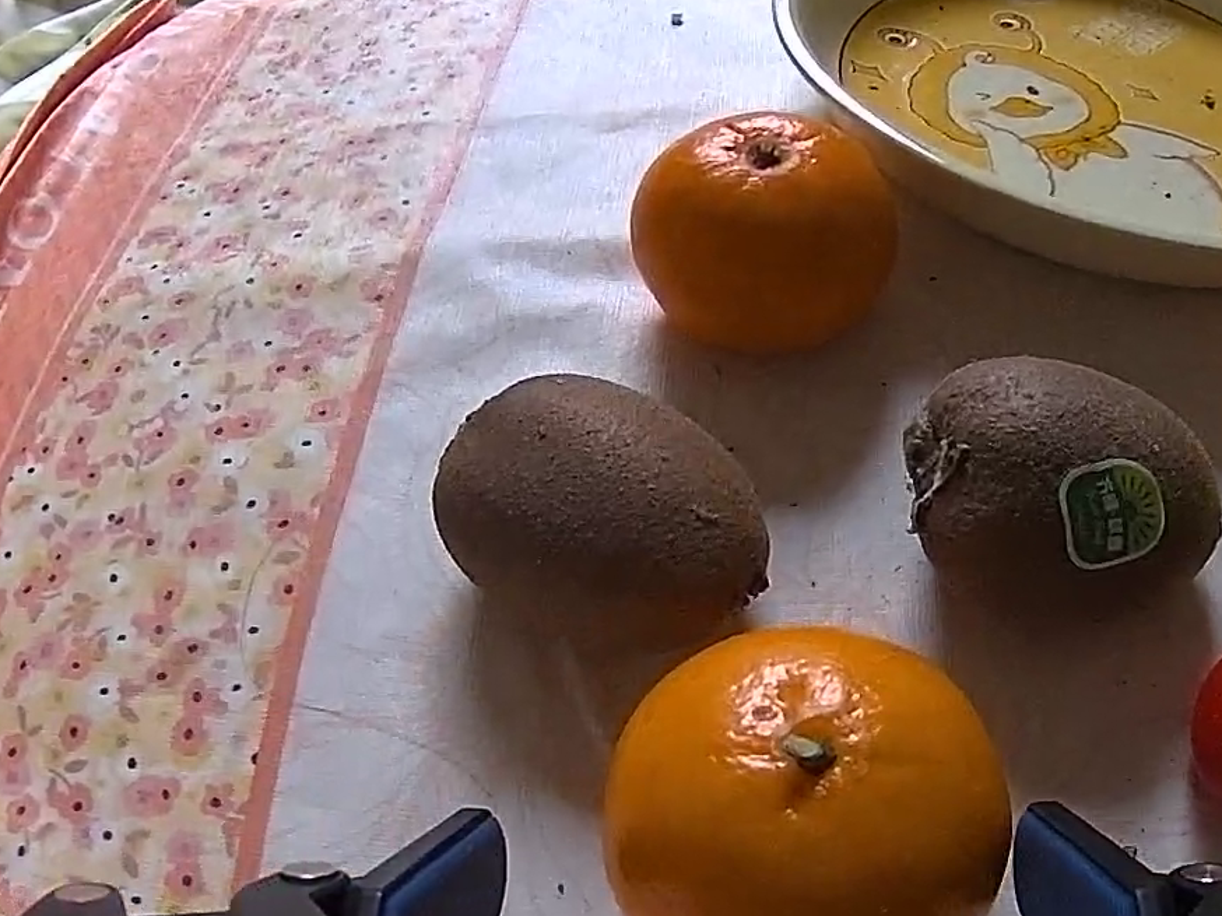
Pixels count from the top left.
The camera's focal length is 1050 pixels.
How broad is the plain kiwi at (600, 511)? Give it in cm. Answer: I'd estimate 6.1cm.
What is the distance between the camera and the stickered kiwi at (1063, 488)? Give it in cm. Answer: Roughly 17.2cm.
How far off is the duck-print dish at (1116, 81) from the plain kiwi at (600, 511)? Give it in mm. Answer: Around 230mm, point to point.
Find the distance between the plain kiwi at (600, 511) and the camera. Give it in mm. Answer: Approximately 178mm.
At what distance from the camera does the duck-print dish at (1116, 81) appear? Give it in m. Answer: It's about 0.288m away.
